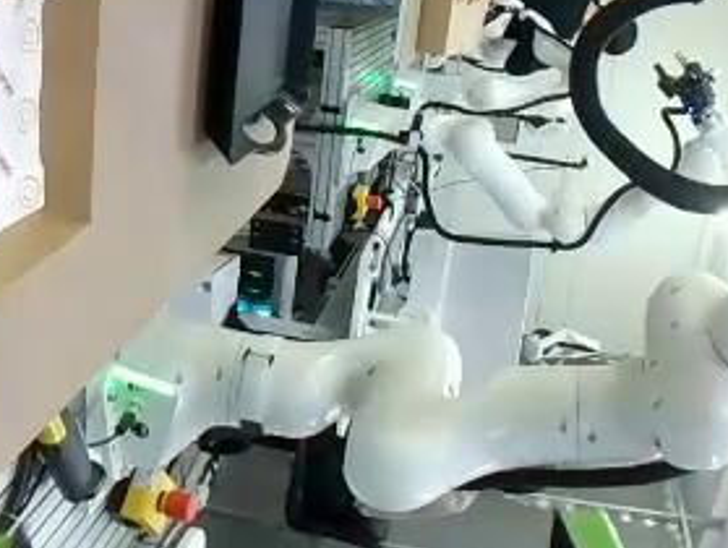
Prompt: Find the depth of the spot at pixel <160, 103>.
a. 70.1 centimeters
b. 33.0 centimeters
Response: a. 70.1 centimeters

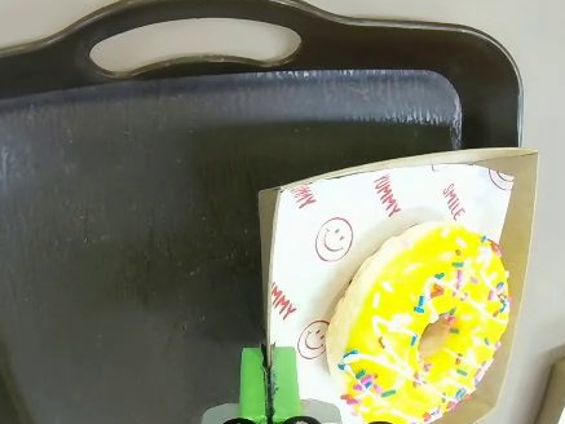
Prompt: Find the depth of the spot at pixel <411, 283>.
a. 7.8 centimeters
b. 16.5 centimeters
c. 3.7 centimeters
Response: b. 16.5 centimeters

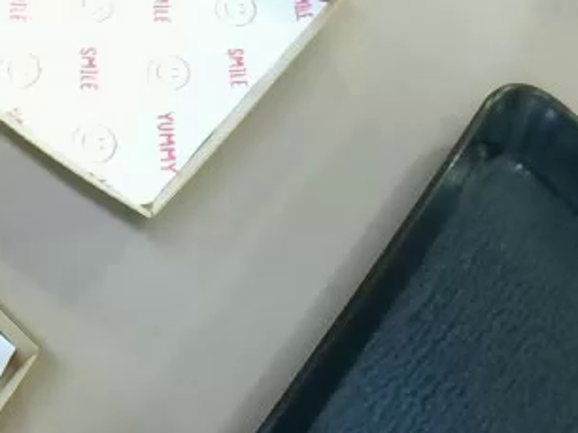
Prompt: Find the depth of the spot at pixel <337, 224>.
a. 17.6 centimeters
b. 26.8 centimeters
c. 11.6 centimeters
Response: b. 26.8 centimeters

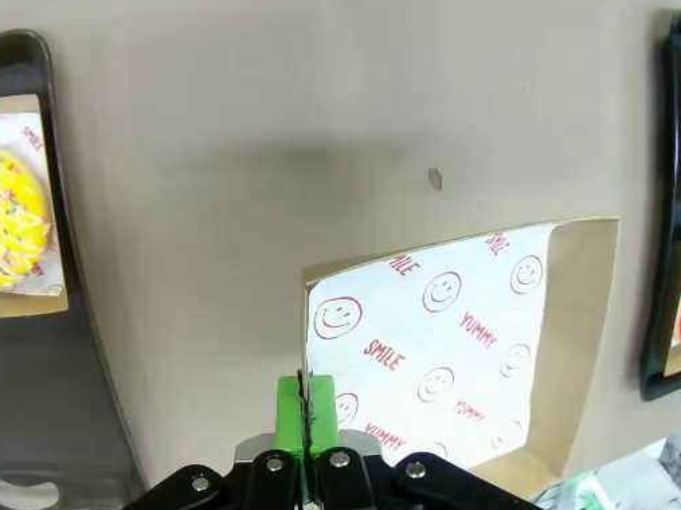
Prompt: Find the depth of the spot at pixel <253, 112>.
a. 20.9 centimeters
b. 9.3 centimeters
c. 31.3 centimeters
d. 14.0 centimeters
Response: c. 31.3 centimeters

